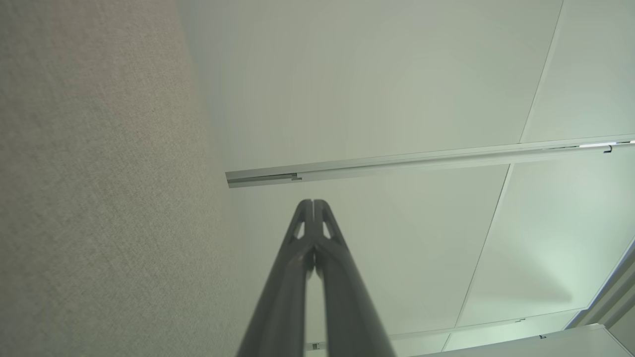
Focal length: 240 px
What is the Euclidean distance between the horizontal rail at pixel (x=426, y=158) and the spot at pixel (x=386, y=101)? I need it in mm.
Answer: 195 mm
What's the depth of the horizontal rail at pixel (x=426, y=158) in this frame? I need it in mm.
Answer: 645 mm
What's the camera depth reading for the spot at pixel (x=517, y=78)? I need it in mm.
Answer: 567 mm
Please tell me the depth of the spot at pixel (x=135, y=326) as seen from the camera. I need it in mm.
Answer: 179 mm
